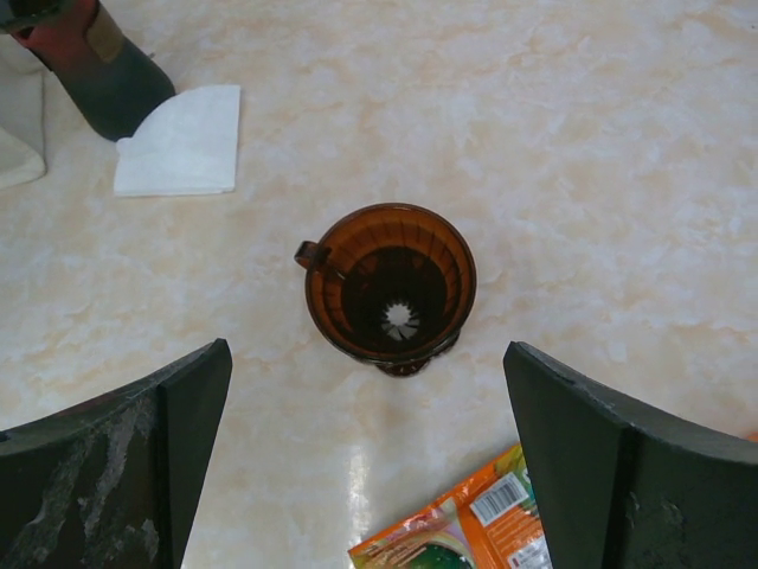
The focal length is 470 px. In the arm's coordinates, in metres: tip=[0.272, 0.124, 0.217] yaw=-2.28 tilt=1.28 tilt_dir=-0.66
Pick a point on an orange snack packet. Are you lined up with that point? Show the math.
Orange snack packet: pixel (482, 524)
Where the gripper would land if lowered straight down: (411, 425)
Offset right in the picture: about 0.044 m
Offset up in the picture: about -0.062 m
Picture right, in the arm's axes = (cos(yaw), sin(yaw)) = (cos(-2.28), sin(-2.28)) = (-0.651, -0.759)
Picture up, in the arm's axes = (-sin(yaw), cos(yaw)) = (0.759, -0.651)
Move = offset right * picture right + offset up * picture up = 0.044 * (-0.651, -0.759) + (-0.062) * (0.759, -0.651) = (-0.076, 0.007) m
Goal = tip + move = (0.272, 0.124) + (-0.076, 0.007) = (0.196, 0.131) m
Distance to move = sqrt((-0.076)^2 + 0.007^2) = 0.076 m
Lined up (within 0.02 m)? 0.076 >= 0.02, so no
